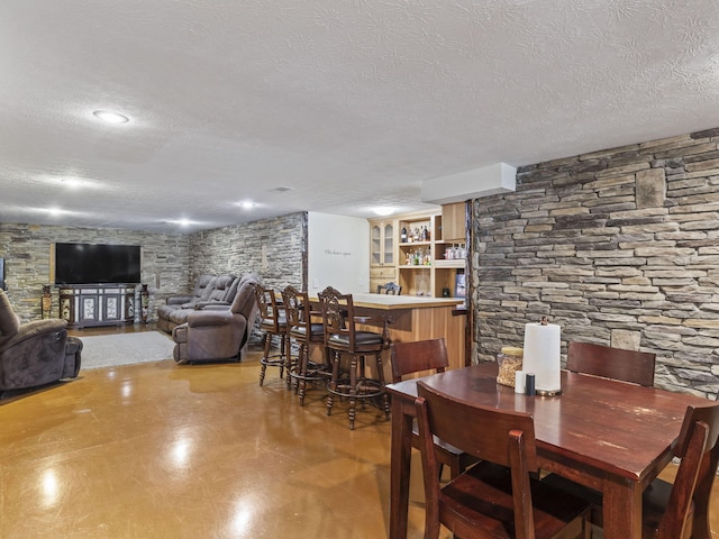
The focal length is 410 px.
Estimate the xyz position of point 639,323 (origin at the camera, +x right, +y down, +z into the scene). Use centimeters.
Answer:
(200, 39, 291)

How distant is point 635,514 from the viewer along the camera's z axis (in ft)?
3.59

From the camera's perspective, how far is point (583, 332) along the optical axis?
10.4ft

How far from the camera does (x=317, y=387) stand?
445 centimetres

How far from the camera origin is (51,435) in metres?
3.08

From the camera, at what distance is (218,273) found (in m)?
8.44

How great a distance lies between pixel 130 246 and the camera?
9055 millimetres

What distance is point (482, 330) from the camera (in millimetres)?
3867

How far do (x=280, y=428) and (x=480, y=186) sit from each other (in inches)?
105

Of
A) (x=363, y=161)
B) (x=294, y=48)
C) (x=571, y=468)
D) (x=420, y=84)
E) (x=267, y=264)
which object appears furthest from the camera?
(x=267, y=264)

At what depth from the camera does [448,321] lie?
3.95 metres

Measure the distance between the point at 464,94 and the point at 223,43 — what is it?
1209 millimetres

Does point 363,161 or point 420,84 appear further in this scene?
point 363,161

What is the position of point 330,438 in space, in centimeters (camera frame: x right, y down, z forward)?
(-22, 127, 308)

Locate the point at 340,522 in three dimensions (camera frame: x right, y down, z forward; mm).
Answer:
(-93, 1271, 2049)

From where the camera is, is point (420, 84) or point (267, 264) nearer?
point (420, 84)

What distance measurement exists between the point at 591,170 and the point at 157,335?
7356mm

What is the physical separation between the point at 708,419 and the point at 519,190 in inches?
107

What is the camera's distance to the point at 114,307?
28.5 ft

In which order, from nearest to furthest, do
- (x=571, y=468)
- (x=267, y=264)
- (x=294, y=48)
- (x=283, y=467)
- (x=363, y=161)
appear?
(x=571, y=468) → (x=294, y=48) → (x=283, y=467) → (x=363, y=161) → (x=267, y=264)

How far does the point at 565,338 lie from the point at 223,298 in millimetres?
5635

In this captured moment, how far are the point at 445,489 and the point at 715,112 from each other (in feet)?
8.46
